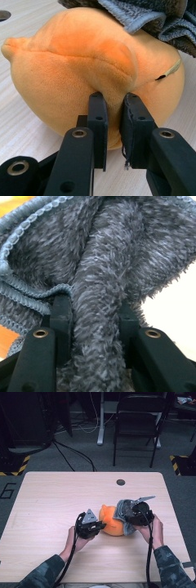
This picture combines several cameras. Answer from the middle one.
| the cloth located at (103, 248) → the surface at (156, 239) length | 0.033 m |
| farthest of the surface at (24, 369) and the cloth located at (103, 248) | the cloth located at (103, 248) |
| the surface at (1, 303) distance from viewpoint | 0.080 m |
| camera range to the surface at (156, 239) | 0.102 m |
| the surface at (29, 262) camera distance | 0.082 m |
| depth order the surface at (175, 273) vs the surface at (66, 206) - farther | the surface at (175, 273) |
| est. distance the surface at (1, 303) to the surface at (29, 262) | 0.024 m |
